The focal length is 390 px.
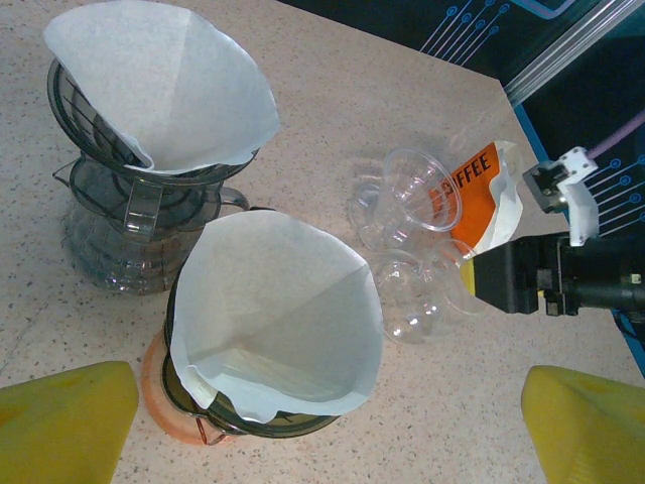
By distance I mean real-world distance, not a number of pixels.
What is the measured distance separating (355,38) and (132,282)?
1.795 feet

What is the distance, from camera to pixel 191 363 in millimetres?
156

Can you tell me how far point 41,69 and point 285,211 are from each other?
26.6cm

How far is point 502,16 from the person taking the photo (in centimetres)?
69.9

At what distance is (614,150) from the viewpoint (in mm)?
712

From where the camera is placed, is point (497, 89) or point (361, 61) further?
point (497, 89)

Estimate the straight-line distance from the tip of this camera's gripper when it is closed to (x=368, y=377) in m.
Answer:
0.099

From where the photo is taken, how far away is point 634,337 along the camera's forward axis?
2.139 ft

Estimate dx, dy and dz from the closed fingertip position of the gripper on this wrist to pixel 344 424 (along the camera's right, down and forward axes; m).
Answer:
(0.018, 0.131, 0.260)

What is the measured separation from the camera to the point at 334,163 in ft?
1.619

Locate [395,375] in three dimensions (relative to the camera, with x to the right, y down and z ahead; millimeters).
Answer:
(75, 137, 400)

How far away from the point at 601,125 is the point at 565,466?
851 mm

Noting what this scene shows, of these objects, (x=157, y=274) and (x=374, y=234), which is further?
(x=374, y=234)

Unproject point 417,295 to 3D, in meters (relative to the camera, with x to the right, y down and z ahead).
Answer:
(0.112, 0.064, 0.463)

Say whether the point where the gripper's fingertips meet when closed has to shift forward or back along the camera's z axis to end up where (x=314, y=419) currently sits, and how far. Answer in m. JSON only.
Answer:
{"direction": "forward", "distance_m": 0.081}

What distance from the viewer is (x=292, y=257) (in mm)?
207

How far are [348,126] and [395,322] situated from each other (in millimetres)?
273

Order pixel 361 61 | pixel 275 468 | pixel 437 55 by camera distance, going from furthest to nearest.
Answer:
pixel 437 55 → pixel 361 61 → pixel 275 468

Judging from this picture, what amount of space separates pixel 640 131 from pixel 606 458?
82.6cm

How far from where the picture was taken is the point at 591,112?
2.453 ft

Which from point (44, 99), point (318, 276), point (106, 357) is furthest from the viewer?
point (44, 99)

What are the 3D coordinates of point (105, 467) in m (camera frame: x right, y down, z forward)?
(-0.047, 0.049, 0.083)

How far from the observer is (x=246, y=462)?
0.303m

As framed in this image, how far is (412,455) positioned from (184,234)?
0.292 metres

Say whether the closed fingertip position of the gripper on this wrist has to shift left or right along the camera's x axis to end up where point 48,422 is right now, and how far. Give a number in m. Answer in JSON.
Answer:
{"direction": "left", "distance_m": 0.048}

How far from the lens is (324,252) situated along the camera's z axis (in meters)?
0.204

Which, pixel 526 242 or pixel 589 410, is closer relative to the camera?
pixel 589 410
